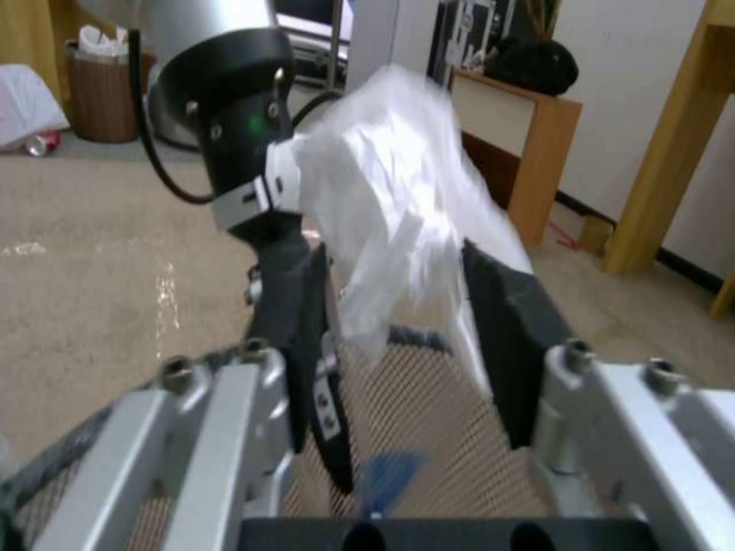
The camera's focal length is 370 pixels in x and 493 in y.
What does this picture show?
A gripper's two dark fingers are around a crumpled, thin white material above a mesh surface, with another robot arm beside it and a room with furniture behind.

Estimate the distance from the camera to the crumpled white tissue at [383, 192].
~0.13 m

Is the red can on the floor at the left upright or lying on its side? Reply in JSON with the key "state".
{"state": "lying on its side"}

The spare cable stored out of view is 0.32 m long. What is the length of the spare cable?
The spare cable is 0.32 m long.

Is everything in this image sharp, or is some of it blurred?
Some of it is blurred, including the gripper's fingers and the blue patch near the bottom.

